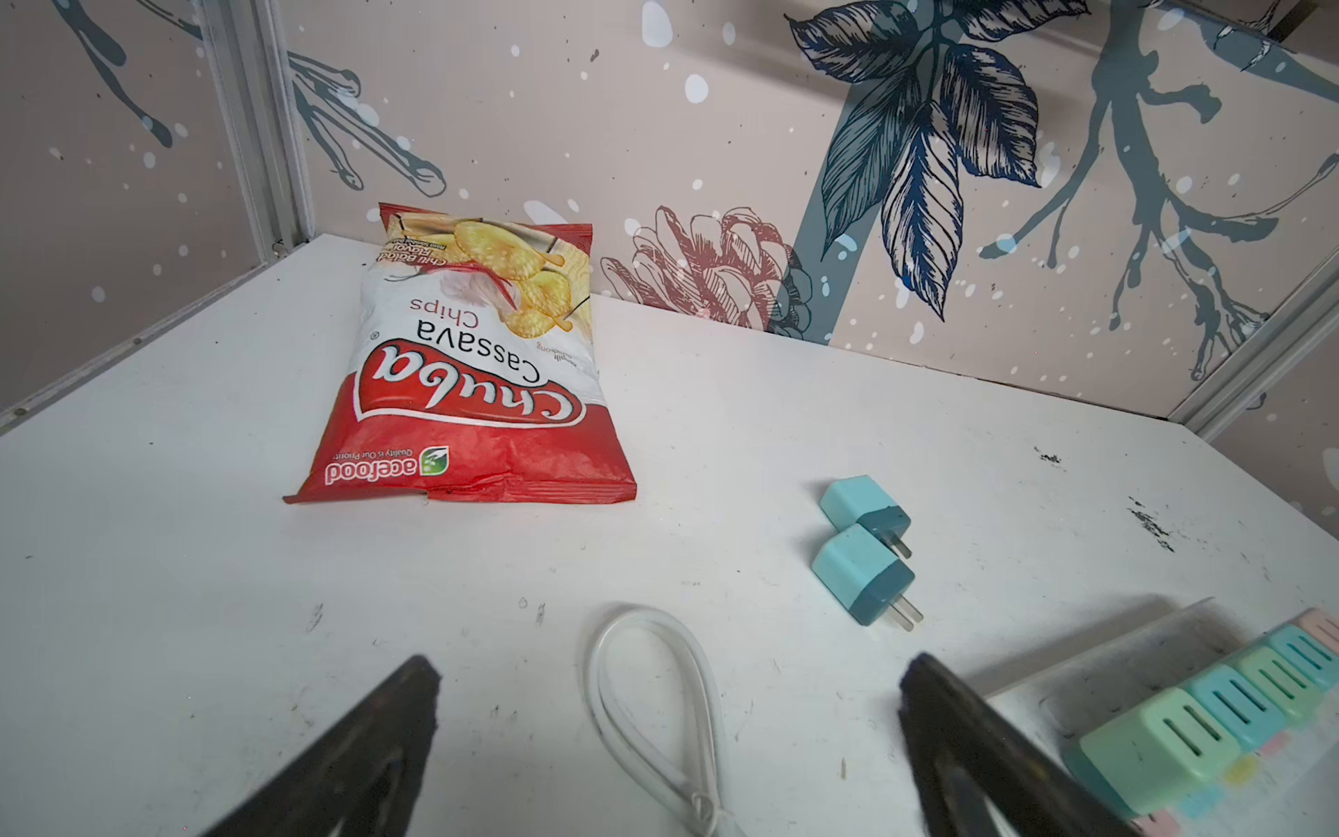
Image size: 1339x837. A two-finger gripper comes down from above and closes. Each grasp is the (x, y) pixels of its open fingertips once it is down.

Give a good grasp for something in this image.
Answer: [[818, 530], [926, 580]]

